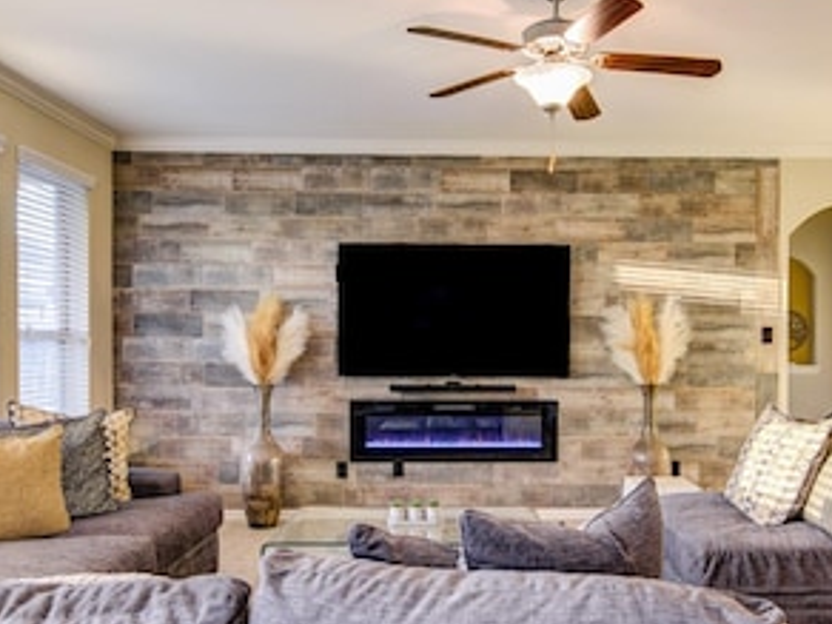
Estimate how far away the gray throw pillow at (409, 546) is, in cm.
163.7
